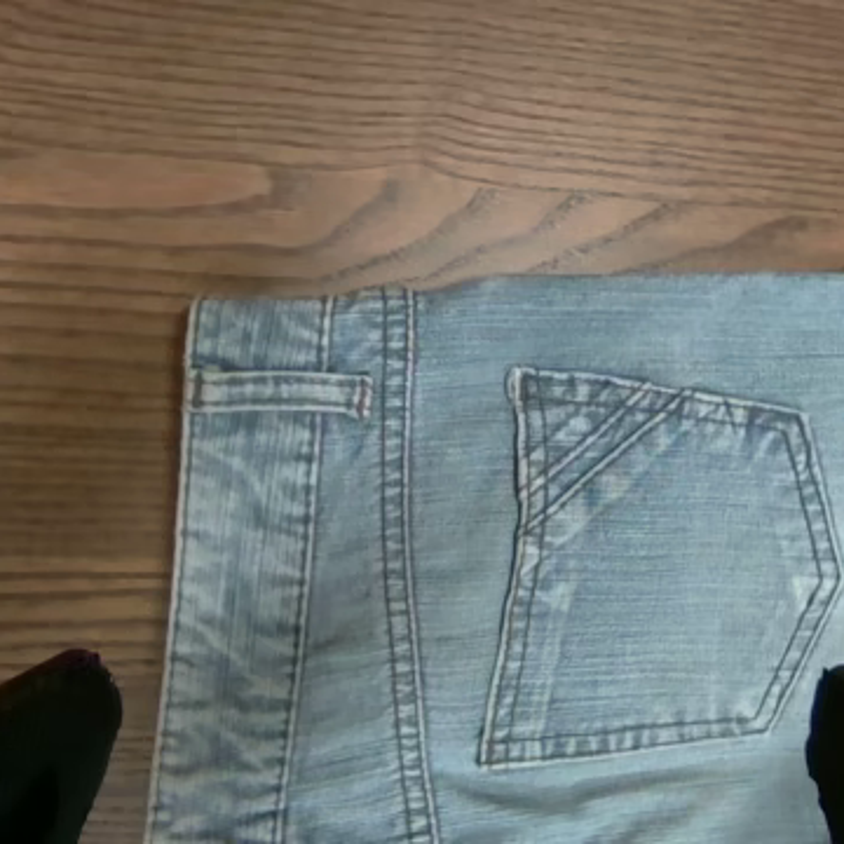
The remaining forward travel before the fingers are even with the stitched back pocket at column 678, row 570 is 14.8 cm.
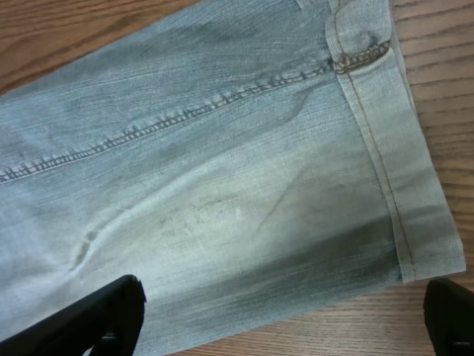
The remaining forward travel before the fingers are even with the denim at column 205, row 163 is 15.0 cm.
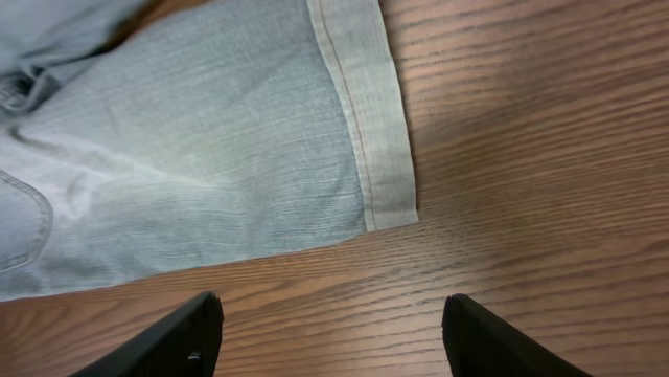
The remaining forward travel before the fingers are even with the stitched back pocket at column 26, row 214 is 20.9 cm.
